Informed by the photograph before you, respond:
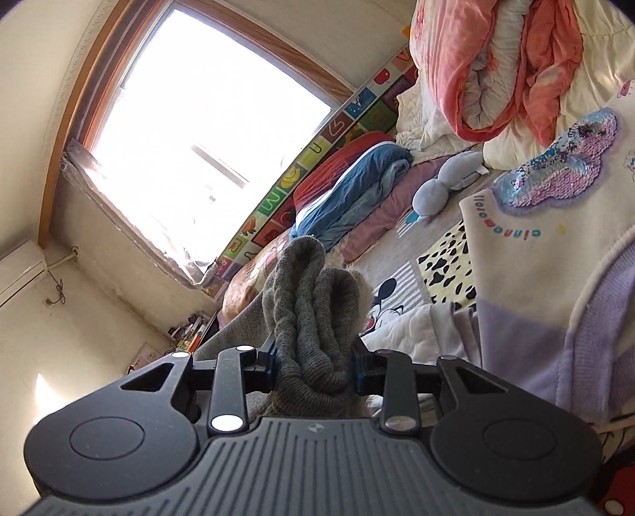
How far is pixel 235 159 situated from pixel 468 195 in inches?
52.13

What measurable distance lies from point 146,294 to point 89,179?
0.99 meters

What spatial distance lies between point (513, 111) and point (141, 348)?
2.56 metres

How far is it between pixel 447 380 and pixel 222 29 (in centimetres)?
186.2

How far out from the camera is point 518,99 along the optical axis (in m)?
0.36

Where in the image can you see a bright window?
(199, 131)

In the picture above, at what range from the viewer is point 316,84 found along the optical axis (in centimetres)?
127.6

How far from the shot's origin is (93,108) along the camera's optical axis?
1.36 m

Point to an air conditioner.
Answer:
(20,270)

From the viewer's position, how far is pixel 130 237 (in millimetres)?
1608

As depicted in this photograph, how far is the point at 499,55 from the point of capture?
32.9 centimetres

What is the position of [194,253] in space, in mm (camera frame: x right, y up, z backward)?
(-735, 91, -1728)

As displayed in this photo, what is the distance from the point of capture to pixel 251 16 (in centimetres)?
109.3

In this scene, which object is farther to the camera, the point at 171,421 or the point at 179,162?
the point at 179,162

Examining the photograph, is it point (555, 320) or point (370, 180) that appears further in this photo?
point (370, 180)

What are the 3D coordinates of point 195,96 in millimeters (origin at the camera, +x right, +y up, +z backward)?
(-695, 1005, -1424)

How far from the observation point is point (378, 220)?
3.342ft

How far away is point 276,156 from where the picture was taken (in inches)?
61.66

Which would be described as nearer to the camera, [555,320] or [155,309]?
[555,320]
